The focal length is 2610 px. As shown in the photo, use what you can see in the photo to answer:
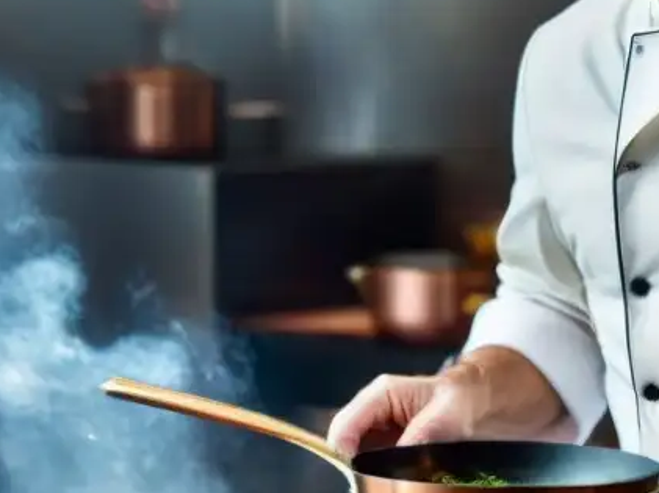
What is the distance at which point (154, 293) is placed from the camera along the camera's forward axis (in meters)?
4.71

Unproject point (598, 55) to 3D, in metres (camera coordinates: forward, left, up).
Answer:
(2.54, -0.26, 0.19)

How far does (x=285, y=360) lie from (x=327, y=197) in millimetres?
377

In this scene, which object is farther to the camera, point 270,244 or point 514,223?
point 270,244

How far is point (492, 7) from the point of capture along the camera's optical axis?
15.9 feet

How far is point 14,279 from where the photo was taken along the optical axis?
4.91 metres

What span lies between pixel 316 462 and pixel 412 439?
2.02 m

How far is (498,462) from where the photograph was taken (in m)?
2.14

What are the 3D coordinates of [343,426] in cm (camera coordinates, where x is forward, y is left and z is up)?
(234, -1, -16)

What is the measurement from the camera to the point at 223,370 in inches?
181

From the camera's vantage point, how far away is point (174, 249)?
4.66 metres

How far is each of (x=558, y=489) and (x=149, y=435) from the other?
2605 mm

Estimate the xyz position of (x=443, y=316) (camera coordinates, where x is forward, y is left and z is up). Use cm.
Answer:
(425, -19, -11)

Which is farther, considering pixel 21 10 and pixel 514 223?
pixel 21 10

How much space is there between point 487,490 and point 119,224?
9.37ft

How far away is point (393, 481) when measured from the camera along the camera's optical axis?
6.46 ft

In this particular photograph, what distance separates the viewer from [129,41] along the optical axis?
5.30 metres

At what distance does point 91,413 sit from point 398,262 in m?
0.62

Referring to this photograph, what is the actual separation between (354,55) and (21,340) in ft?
2.88

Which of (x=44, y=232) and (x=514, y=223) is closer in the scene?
(x=514, y=223)

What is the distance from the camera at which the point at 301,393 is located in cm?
452
